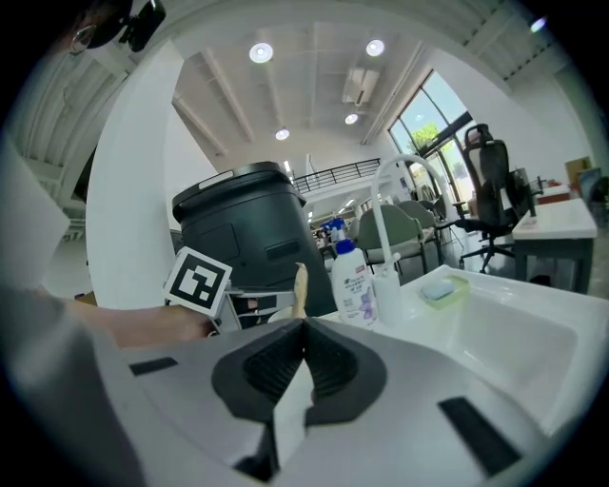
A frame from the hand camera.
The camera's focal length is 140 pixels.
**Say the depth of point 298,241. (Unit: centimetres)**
51.5 centimetres.

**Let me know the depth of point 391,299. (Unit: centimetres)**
26.3 centimetres.

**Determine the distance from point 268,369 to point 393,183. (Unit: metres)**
6.646 metres.

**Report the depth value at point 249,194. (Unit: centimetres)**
48.7 centimetres.

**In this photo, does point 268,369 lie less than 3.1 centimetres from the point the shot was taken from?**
No.

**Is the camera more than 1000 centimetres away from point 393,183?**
No.

